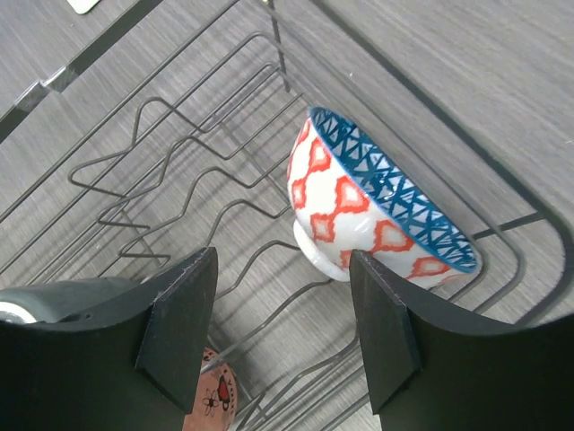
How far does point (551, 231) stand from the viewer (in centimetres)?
23.3

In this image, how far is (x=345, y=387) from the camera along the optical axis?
0.815 feet

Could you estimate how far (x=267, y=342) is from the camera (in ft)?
0.871

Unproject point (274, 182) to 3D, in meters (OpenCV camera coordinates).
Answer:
(-0.011, -0.026, 0.284)

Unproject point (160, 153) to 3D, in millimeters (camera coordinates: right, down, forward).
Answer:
(-114, -55, 314)

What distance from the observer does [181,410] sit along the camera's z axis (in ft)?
0.332

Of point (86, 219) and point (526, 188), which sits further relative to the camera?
point (86, 219)

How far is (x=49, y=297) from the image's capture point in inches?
7.73

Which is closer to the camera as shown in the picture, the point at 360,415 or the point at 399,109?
the point at 360,415

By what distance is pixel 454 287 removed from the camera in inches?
9.49

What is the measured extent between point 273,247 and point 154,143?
0.483 feet

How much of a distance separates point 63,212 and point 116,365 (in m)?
0.321

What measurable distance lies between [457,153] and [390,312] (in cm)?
20.4

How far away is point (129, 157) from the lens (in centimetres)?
32.1

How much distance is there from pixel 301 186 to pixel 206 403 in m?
0.142

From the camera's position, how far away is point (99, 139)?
13.08 inches

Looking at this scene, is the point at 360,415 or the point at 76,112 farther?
the point at 76,112

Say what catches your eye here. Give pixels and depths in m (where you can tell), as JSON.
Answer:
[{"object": "bowl", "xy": [377, 206]}, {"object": "rack", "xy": [179, 180], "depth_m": 0.305}]
